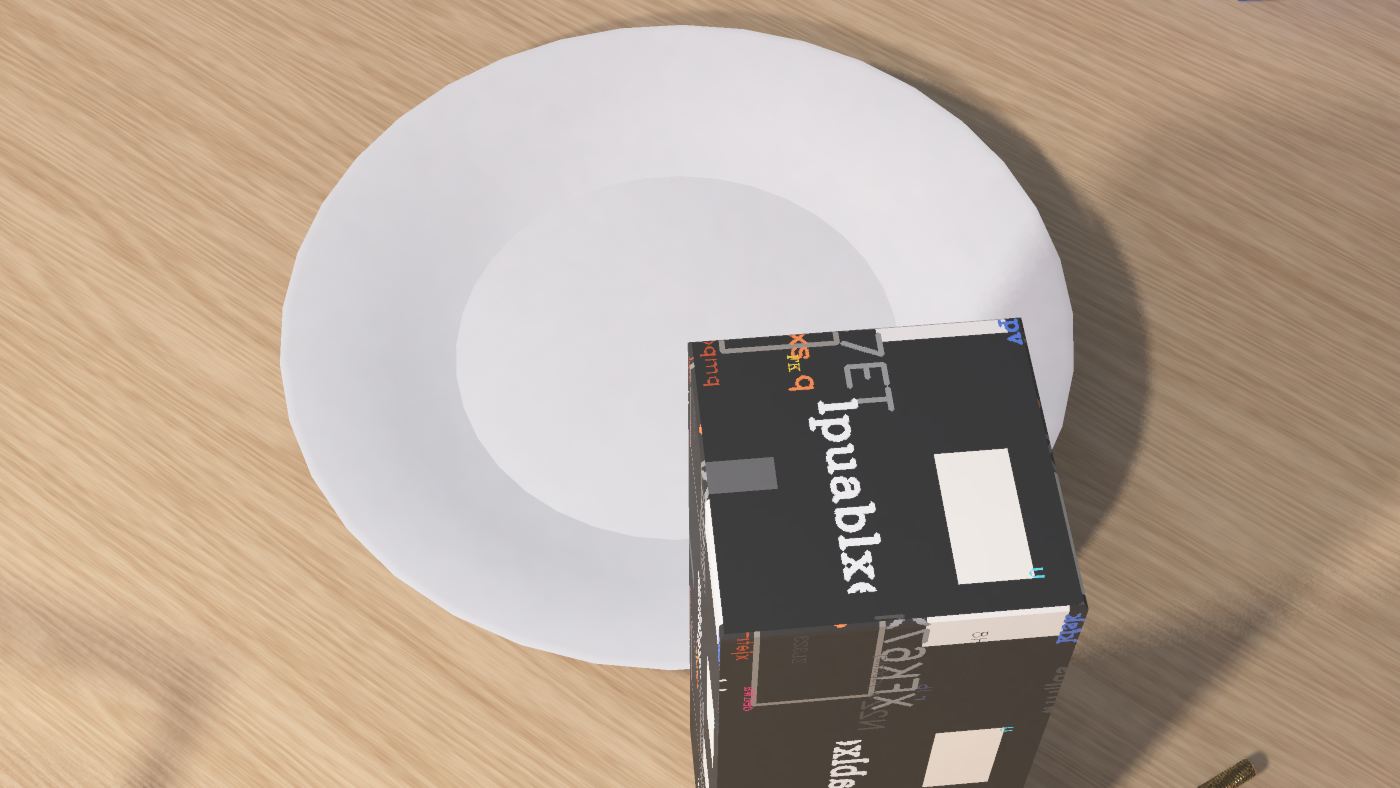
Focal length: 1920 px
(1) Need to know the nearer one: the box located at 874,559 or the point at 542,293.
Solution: The box located at 874,559
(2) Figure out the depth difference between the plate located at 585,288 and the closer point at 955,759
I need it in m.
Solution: 0.233 m
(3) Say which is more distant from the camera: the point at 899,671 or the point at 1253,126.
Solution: The point at 1253,126
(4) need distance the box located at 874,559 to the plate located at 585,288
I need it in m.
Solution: 0.300 m
